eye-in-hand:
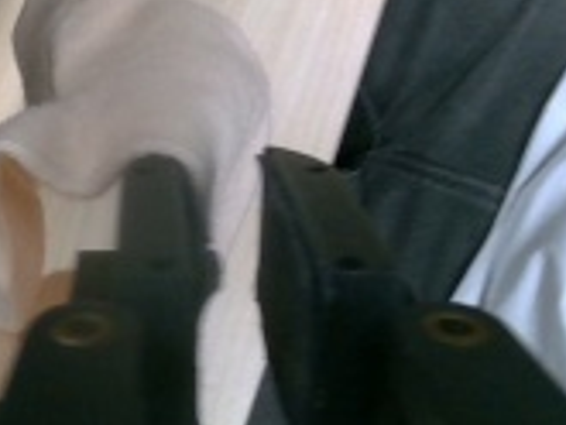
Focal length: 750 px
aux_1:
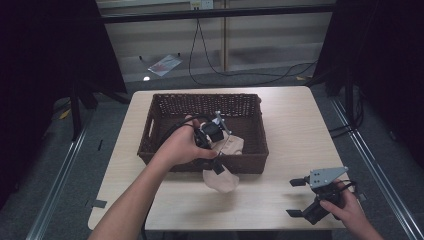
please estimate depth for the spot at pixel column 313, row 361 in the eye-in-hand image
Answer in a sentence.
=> The z-distance from the camera to the spot at pixel column 313, row 361 in the eye-in-hand image is 83 millimeters.
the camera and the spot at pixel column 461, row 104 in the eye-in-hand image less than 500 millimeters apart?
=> Yes.
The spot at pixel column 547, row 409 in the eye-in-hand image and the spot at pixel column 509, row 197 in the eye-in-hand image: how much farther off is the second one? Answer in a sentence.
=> Seen from the camera, the spot at pixel column 509, row 197 in the eye-in-hand image lies further off than the spot at pixel column 547, row 409 in the eye-in-hand image by about 337 millimeters.
